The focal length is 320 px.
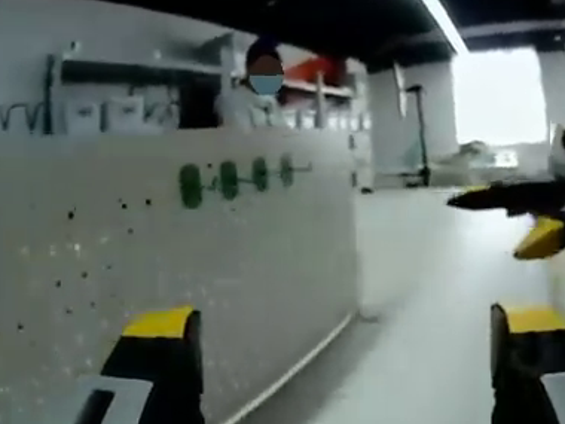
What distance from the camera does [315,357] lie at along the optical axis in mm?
492

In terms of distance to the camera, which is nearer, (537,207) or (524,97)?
(537,207)

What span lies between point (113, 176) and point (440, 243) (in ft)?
3.077

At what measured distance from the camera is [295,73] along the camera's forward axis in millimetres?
3776

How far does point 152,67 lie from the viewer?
214.0 centimetres

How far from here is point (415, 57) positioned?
4.530 metres

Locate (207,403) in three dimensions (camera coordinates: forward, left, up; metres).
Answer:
(0.329, 0.101, -0.235)

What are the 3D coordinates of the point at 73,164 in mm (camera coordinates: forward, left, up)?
(216, 173, 30)

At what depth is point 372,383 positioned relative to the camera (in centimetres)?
40.6

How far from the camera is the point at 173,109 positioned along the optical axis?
2.816 m

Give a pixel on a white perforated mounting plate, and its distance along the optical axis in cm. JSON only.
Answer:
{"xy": [84, 262], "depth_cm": 22.8}

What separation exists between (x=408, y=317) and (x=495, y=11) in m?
4.711

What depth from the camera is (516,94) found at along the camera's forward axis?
368.3cm

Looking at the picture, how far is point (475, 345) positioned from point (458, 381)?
0.095 meters

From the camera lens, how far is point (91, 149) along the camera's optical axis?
8.93 inches

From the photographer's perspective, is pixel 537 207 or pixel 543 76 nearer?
pixel 537 207

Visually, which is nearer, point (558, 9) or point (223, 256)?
point (223, 256)

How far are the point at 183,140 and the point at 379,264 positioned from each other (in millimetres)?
700
